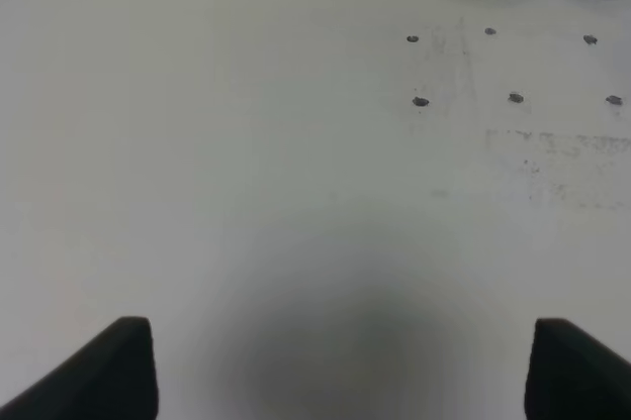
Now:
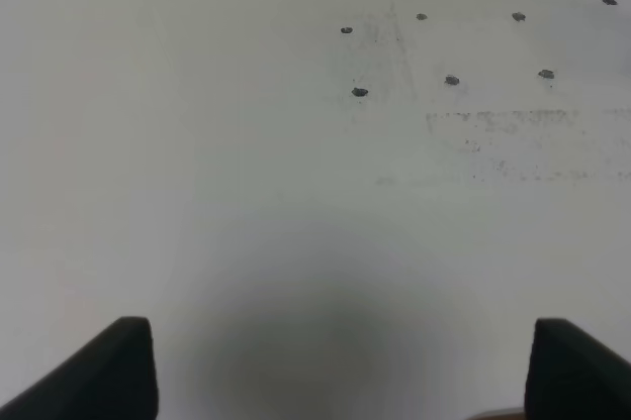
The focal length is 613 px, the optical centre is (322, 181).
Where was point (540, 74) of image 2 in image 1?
[607, 99]
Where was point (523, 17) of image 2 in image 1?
[595, 40]
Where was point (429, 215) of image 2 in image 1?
[481, 232]
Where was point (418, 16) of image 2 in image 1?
[486, 31]
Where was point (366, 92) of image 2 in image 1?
[427, 102]
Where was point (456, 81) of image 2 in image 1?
[520, 99]
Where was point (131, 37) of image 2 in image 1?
[203, 29]
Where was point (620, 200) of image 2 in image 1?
out of view
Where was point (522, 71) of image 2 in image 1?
[589, 95]
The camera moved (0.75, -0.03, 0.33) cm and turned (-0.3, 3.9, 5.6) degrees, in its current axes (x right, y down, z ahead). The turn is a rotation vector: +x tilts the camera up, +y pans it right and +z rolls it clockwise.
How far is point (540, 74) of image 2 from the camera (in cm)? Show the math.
Match in image 1: (607, 99)
Lens distortion: small
Corrected for the turn = (607, 99) rotated by (0.3, -3.9, -5.6) degrees = (549, 73)
Disparity in x = 549 - 540 = 9 px, too small to triangulate
Estimated depth ≈ 44.7 cm
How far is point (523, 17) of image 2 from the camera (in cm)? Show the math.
Match in image 1: (595, 40)
Lens distortion: small
Corrected for the turn = (595, 40) rotated by (0.3, -3.9, -5.6) degrees = (532, 17)
Disparity in x = 532 - 523 = 9 px, too small to triangulate
Estimated depth ≈ 48.5 cm
